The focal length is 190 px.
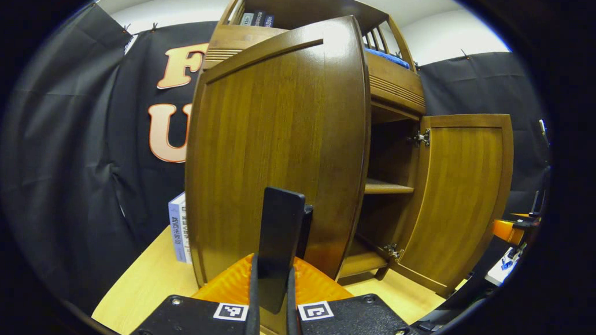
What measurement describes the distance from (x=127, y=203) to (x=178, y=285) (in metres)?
0.633

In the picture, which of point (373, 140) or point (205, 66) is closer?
point (205, 66)

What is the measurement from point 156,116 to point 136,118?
13.4 centimetres

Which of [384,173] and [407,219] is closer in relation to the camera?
[407,219]

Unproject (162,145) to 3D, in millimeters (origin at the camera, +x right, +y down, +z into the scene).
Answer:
(-647, -122, 709)

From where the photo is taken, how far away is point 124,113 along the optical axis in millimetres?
575

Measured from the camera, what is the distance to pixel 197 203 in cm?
27.1

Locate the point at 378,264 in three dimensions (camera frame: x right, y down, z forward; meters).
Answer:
(0.275, 0.348, 0.482)

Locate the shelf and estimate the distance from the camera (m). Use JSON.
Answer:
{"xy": [387, 188], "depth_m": 0.430}

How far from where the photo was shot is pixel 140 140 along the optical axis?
67.0 centimetres

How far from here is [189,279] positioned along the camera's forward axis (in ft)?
1.312

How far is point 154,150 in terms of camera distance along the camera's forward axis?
2.293 feet

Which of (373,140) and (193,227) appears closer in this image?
(193,227)

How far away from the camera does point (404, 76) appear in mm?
390

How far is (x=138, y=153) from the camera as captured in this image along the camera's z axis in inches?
26.70

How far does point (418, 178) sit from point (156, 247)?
939mm

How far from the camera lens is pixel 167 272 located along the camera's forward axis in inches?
15.45

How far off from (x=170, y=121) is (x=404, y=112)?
93.3 cm
